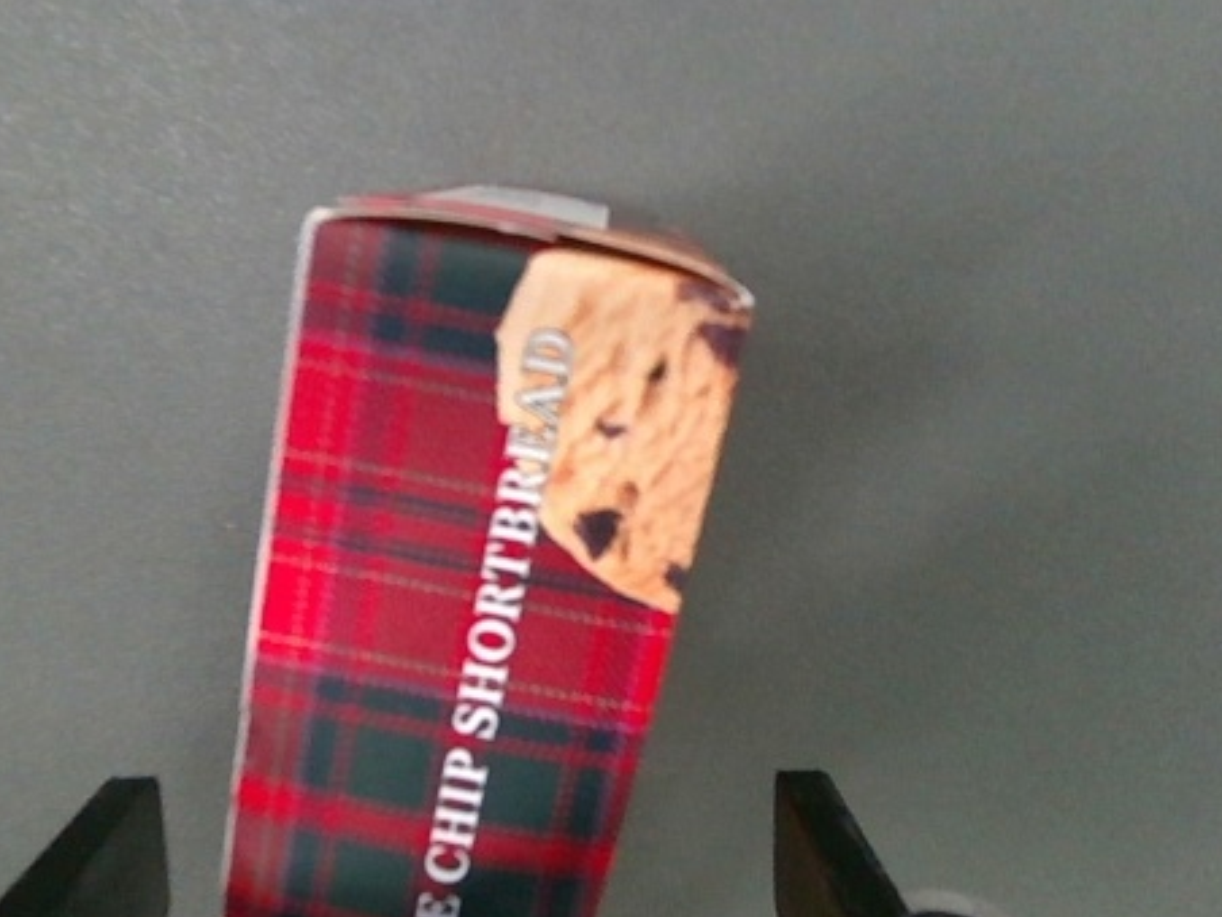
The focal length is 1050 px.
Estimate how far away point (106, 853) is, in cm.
13.0
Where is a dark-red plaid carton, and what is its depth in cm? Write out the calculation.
Position in the image: (452, 699)
Edges: (252, 616), (662, 672)
Size in pixels = sqrt((662 - 252)^2 + (672 - 616)^2) = 414 px
Physical size: about 4.4 cm
Distance from the camera = focal length * physical size / size in pixels = 1050 * 4.4 / 414 = 11.2 cm
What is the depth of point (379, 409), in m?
0.107
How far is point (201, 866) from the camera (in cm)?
20.3
